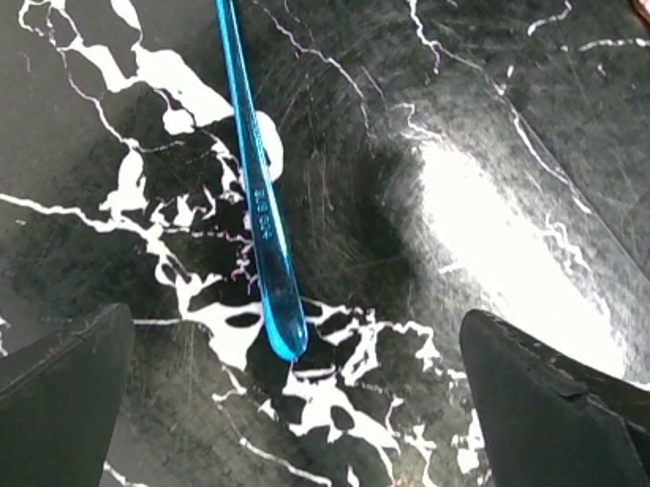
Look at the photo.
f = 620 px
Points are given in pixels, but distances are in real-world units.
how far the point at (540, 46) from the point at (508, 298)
71 mm
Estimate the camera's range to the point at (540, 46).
169 mm
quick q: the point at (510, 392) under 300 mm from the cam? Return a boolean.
true
